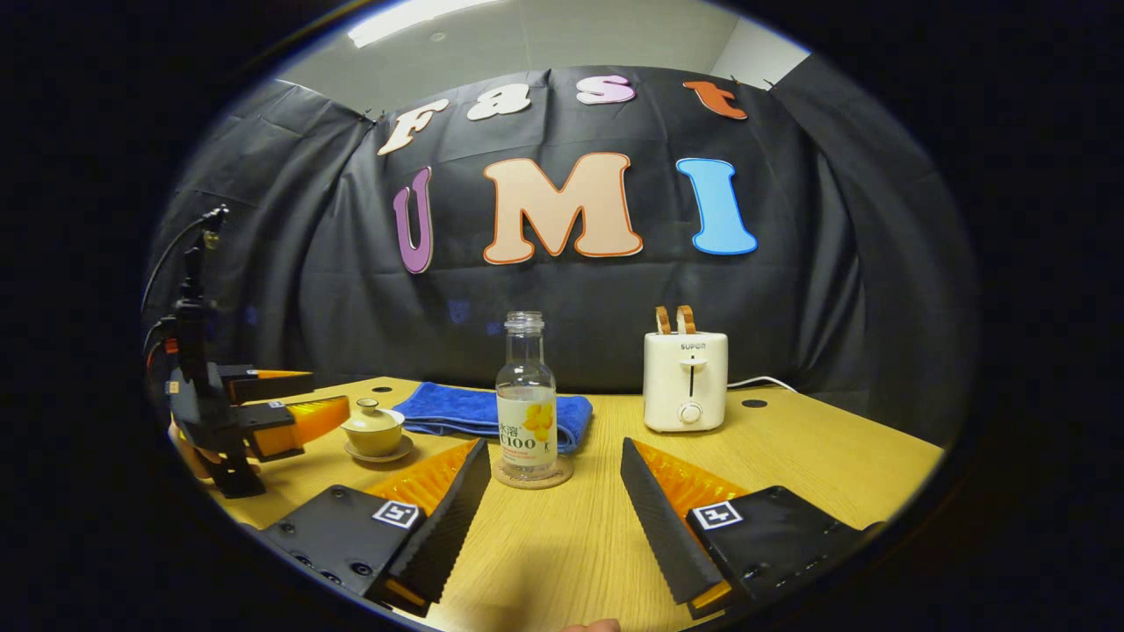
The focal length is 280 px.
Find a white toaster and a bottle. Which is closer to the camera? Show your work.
White toaster: at (685, 356), depth ≈ 36.5 cm
Bottle: at (524, 380), depth ≈ 26.4 cm
Compare the depths: 26.4 < 36.5
Closer to the camera: bottle
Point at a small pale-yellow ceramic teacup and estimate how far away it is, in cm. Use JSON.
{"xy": [372, 428], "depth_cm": 25.0}
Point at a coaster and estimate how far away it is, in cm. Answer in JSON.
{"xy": [564, 466], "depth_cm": 29.9}
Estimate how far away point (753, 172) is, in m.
0.509
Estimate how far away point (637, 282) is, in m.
0.597
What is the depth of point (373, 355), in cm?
78.4
